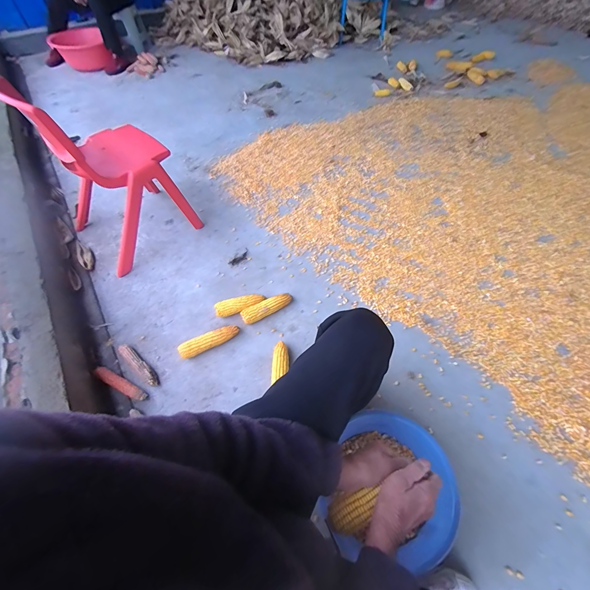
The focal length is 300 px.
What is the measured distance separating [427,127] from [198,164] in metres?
1.520

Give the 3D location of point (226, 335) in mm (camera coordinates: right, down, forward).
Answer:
(-233, 137, 1028)

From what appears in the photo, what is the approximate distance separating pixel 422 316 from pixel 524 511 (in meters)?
0.594

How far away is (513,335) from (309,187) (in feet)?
3.687

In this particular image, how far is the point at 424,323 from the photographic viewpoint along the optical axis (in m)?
1.085

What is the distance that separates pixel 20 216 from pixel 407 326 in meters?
1.542

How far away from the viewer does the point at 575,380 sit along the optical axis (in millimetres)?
957

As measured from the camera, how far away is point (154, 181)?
5.113ft

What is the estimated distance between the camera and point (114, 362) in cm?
101.1

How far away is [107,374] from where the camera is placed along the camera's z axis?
969 mm

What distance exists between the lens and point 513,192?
1549mm

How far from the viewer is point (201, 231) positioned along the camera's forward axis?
4.681ft

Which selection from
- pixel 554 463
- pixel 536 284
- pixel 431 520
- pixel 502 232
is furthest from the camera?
pixel 502 232

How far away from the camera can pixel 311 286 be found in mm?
1193

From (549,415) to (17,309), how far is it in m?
1.620

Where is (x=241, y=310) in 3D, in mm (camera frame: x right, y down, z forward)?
(-192, 55, 1084)

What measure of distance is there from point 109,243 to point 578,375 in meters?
1.856

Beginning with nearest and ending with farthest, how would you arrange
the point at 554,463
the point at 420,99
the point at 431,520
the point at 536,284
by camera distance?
1. the point at 431,520
2. the point at 554,463
3. the point at 536,284
4. the point at 420,99

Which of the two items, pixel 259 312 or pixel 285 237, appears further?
pixel 285 237

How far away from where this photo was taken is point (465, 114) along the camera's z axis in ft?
7.021

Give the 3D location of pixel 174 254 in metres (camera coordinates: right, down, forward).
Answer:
(-0.528, -0.176, 1.322)

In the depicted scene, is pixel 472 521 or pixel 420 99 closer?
pixel 472 521

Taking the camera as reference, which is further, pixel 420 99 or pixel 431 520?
pixel 420 99
